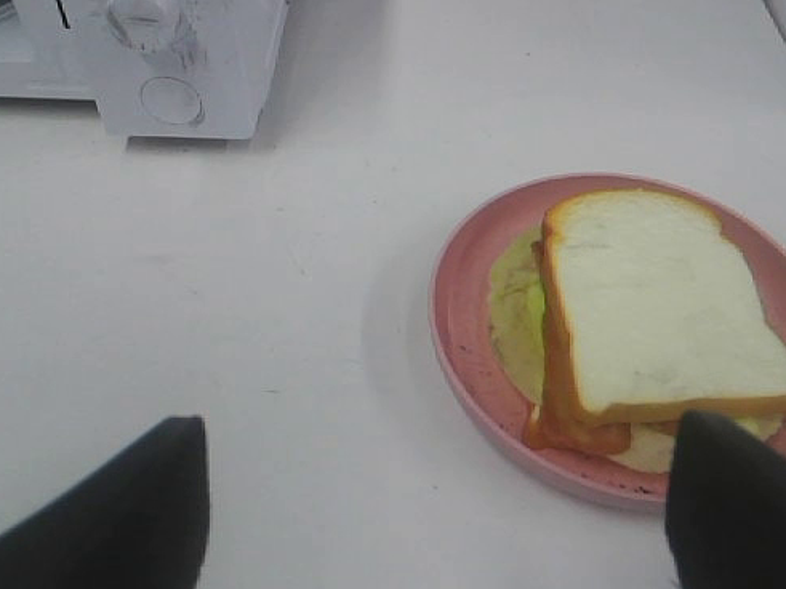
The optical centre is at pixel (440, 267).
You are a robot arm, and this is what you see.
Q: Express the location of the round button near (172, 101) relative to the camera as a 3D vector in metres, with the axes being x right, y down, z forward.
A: (-0.164, -0.099, 0.491)
